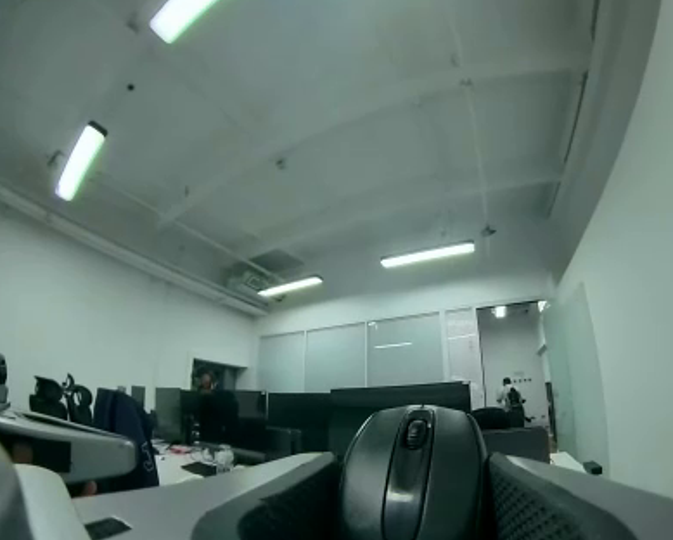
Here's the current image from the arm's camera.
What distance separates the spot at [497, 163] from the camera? roughly 3.17 m
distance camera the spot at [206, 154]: roughly 3.46 m
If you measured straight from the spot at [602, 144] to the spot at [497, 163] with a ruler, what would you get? roughly 1.44 m
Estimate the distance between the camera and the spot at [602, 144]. roughly 1.83 m
